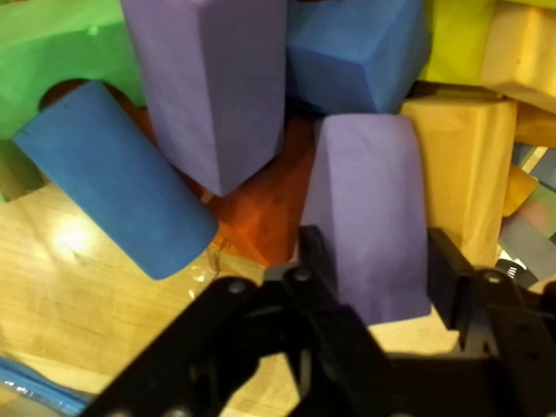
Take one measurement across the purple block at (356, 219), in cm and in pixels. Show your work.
Actual span ≈ 5.0 cm
Endpoints: (300, 222), (425, 216)
Span in the image = √((425 − 300)² + (222 − 216)²) = 125 px
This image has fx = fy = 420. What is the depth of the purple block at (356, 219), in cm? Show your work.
Distance = focal length × actual span ÷ span in the image = 420 × 5.0 ÷ 125 = 16.8 cm
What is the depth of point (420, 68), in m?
0.162
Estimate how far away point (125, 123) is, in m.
0.166
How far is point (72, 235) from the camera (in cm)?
26.6
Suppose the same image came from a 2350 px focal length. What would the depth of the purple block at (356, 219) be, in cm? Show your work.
Distance = focal length × actual span ÷ span in the image = 2350 × 5.0 ÷ 125 = 94.0 cm
